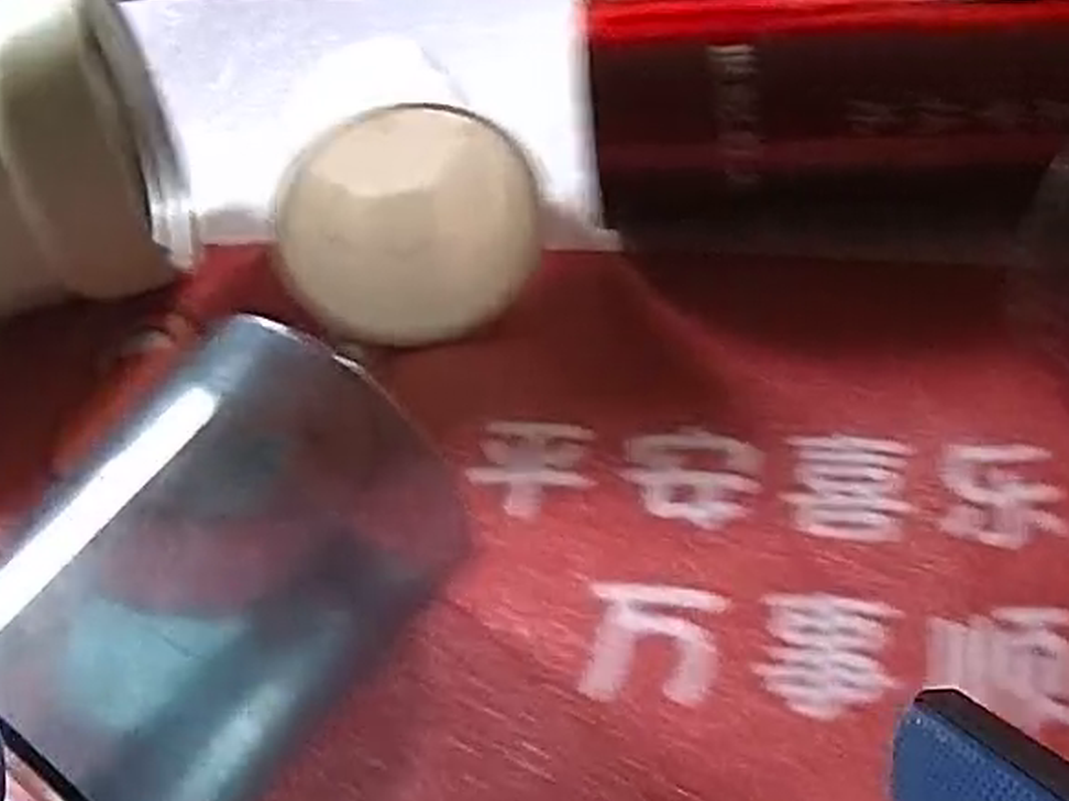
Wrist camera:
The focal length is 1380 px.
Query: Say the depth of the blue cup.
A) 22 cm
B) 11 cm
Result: A)
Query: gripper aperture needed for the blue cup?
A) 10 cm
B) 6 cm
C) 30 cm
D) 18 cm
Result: B)
